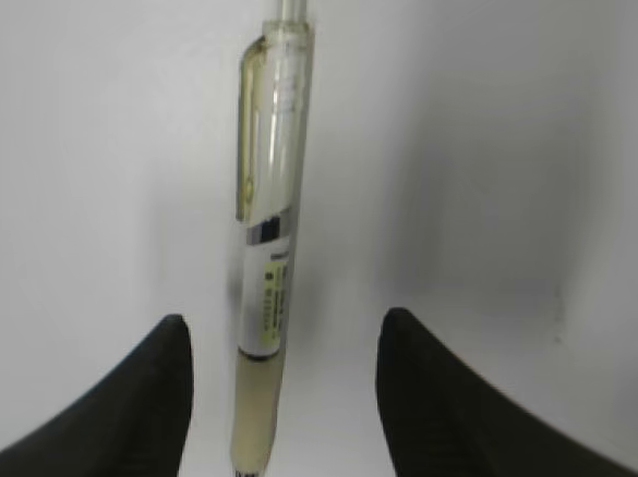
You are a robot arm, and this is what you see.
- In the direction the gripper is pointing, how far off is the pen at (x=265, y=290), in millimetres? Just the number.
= 20
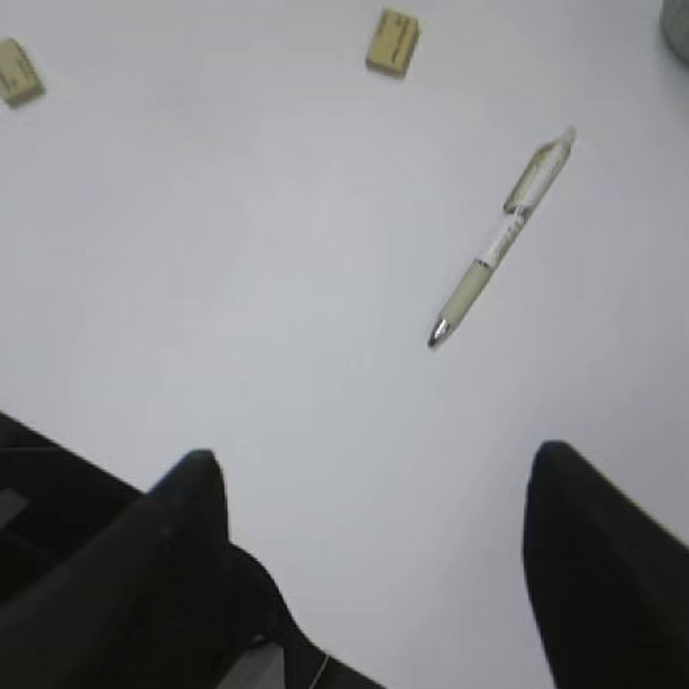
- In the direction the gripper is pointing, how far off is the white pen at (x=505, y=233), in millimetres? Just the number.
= 295
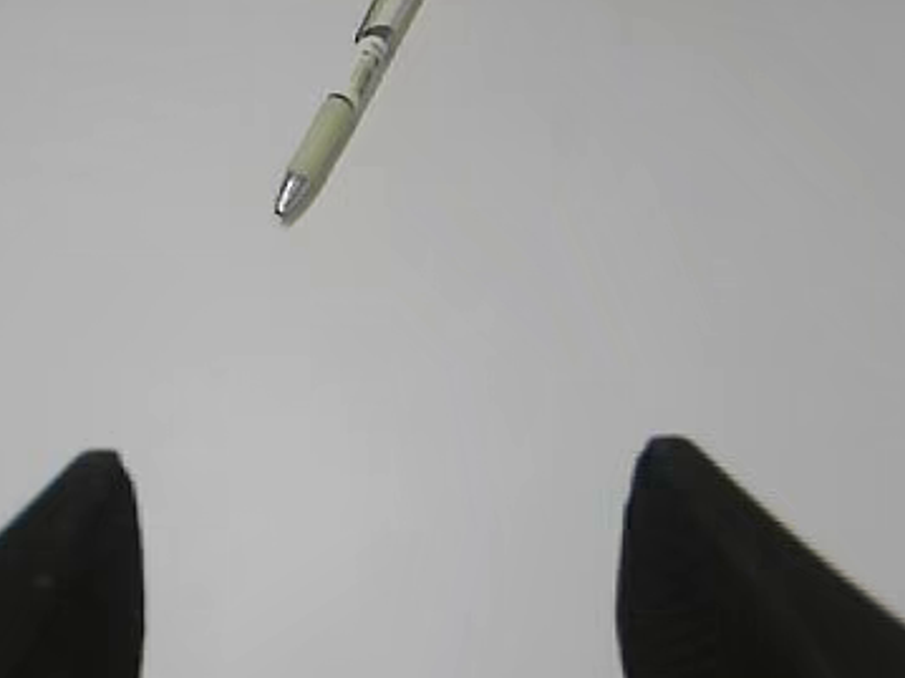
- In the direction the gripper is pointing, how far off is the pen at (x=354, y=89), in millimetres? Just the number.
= 339
